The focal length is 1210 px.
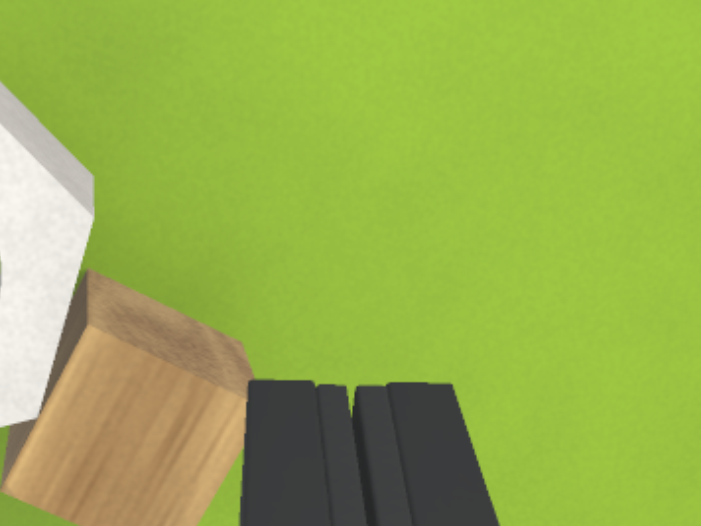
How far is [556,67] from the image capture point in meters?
0.145

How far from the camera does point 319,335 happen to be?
14.8 cm

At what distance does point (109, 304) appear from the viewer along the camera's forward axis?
0.428 feet

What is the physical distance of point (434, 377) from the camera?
0.500 feet

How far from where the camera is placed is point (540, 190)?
14.8cm

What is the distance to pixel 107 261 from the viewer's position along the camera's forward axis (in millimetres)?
140

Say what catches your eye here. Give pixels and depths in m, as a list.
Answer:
- cube (132, 420): 0.124 m
